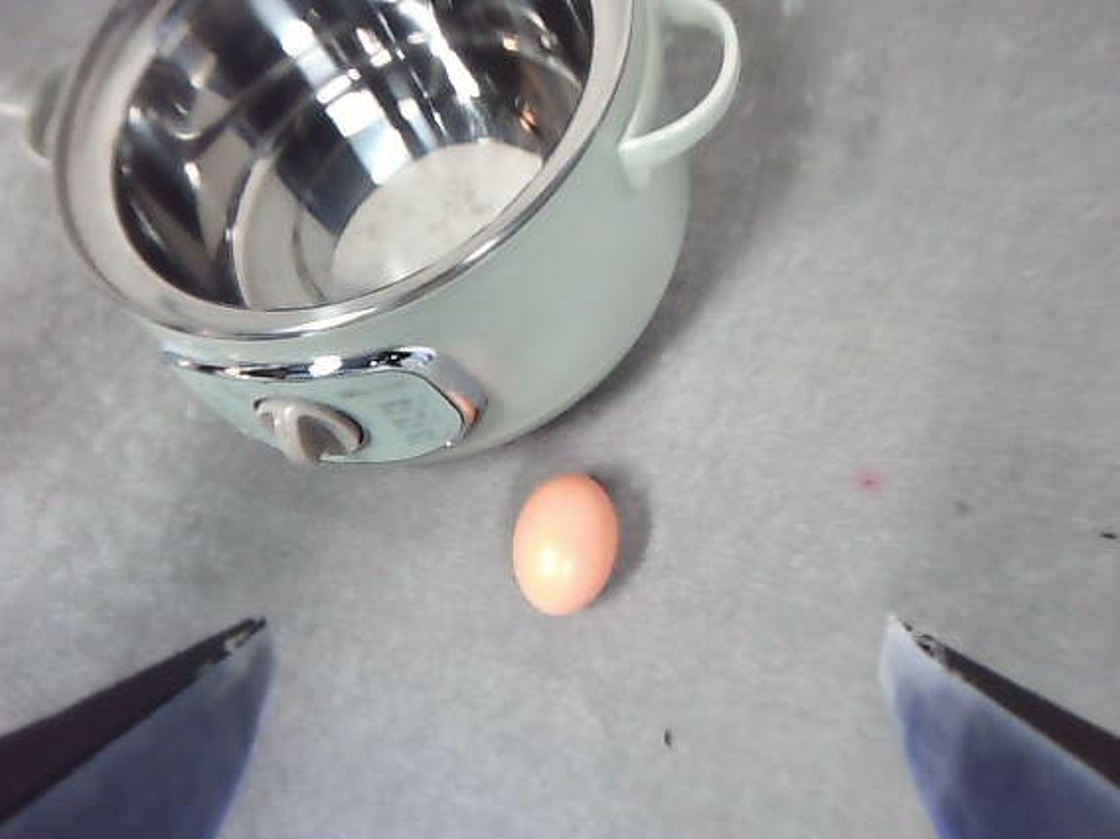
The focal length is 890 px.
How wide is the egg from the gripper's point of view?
4.3cm
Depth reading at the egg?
35.1cm
